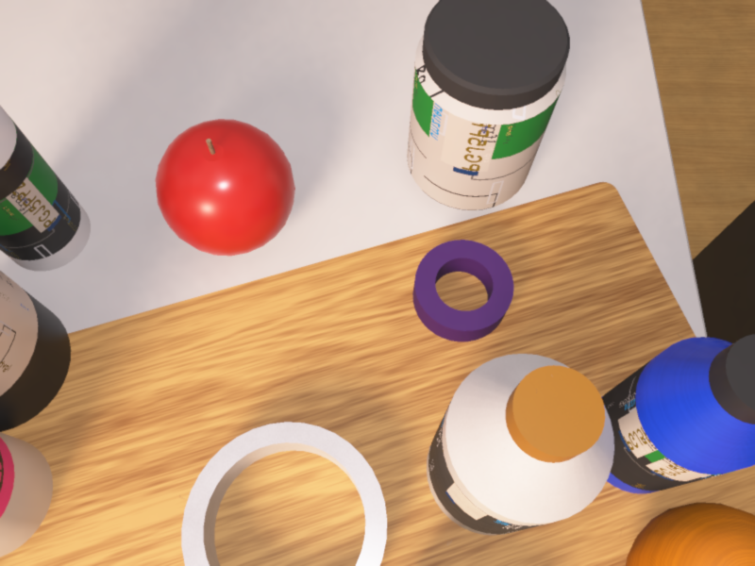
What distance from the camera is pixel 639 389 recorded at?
0.915 ft

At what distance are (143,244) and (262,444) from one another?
14.9 cm

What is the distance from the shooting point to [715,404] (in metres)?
0.243

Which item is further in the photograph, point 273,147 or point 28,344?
point 273,147

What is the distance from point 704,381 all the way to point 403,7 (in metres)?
0.339

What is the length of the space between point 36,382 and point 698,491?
0.343m

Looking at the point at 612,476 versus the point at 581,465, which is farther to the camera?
the point at 612,476

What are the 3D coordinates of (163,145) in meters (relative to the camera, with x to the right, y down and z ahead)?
(-0.136, -0.088, 0.422)

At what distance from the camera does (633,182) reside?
41.5 centimetres

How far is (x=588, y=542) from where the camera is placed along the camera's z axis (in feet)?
1.085

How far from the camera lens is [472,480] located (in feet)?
0.800

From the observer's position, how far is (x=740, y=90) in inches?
48.52

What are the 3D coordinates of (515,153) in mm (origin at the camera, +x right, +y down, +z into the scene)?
(73, -69, 350)

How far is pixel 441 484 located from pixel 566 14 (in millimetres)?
346

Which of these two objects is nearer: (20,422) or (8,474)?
(8,474)

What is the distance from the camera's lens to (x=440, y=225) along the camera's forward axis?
40.1cm

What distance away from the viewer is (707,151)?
1.178 meters
